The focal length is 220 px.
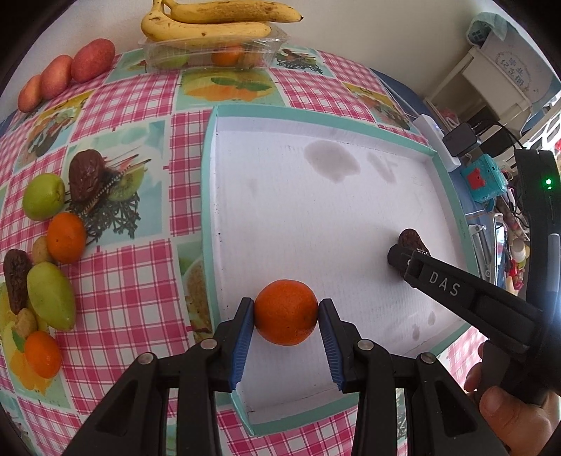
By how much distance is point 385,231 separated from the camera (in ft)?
0.61

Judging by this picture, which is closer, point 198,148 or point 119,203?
point 119,203

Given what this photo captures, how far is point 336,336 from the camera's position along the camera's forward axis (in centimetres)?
8.0

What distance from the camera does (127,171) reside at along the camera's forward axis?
0.13 metres

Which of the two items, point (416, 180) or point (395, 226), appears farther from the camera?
point (416, 180)

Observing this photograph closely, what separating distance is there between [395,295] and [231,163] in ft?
0.59

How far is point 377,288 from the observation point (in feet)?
0.54

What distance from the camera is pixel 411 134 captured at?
10.22 inches

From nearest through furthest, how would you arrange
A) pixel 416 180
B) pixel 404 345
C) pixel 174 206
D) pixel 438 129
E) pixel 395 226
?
pixel 174 206, pixel 404 345, pixel 395 226, pixel 416 180, pixel 438 129

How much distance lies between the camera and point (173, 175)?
0.15 metres

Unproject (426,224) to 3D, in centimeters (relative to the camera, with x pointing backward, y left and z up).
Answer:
(-21.1, -16.7, 2.7)

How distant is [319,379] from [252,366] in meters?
0.05

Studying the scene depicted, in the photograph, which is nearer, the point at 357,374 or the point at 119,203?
the point at 357,374

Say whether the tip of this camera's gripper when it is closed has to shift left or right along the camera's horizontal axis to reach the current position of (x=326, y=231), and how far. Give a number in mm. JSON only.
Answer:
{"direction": "right", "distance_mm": 34}

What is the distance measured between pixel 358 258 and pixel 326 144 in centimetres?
11.6

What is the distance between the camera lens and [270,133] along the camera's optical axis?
0.18 metres

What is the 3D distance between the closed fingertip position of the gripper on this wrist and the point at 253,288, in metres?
0.02

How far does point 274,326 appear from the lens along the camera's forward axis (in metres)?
0.10

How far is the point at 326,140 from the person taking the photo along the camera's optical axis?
0.20 metres

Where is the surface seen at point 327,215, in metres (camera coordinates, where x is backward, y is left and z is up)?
(-0.170, -0.035, 0.025)

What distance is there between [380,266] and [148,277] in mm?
181

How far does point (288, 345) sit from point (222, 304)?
4.8 centimetres

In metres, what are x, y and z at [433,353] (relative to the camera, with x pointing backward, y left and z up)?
(-0.143, -0.136, -0.097)

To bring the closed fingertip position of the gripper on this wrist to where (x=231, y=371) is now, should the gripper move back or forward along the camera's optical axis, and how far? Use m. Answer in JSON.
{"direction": "back", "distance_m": 0.067}

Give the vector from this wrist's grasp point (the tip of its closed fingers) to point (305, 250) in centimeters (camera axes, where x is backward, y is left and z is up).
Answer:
(-2.5, -1.6, 3.2)

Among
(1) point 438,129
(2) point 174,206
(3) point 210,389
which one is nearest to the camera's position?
(3) point 210,389

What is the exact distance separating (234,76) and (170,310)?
25.8 centimetres
